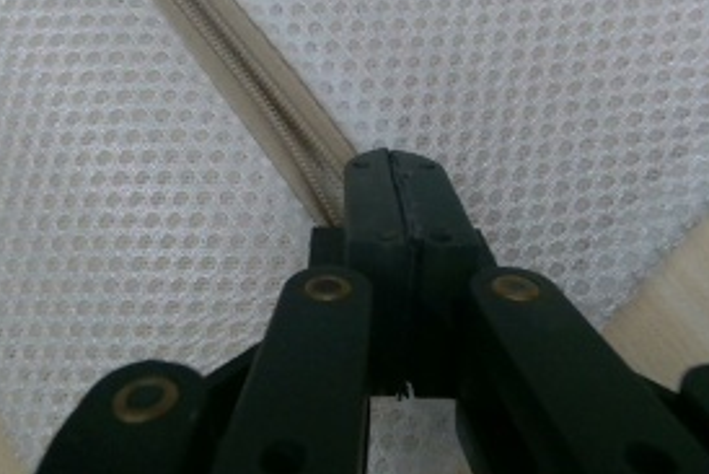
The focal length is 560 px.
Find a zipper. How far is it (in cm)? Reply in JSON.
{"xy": [298, 133], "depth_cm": 10.2}
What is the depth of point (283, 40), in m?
0.108
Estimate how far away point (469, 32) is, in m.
0.104
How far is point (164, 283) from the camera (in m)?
0.097
